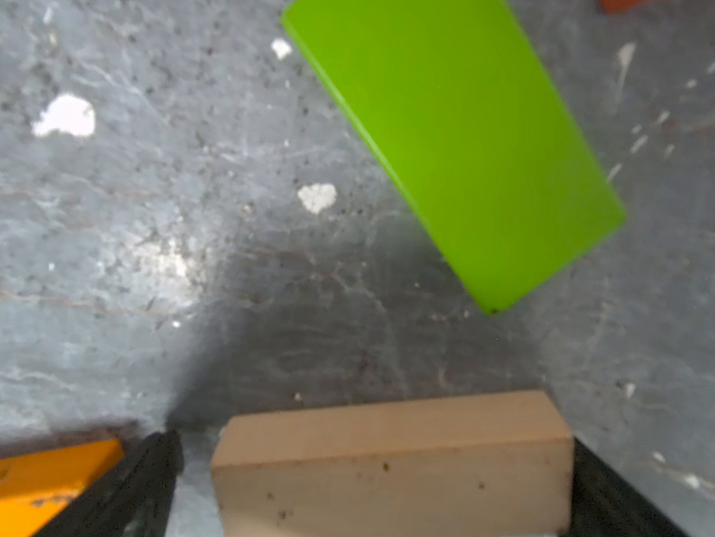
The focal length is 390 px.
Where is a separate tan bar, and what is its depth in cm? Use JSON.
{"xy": [436, 469], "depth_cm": 8.0}
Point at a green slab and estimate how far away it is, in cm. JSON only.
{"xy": [405, 29], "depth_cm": 6.0}
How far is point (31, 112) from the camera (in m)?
0.078
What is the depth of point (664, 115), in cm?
7.7
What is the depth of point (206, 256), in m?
0.085
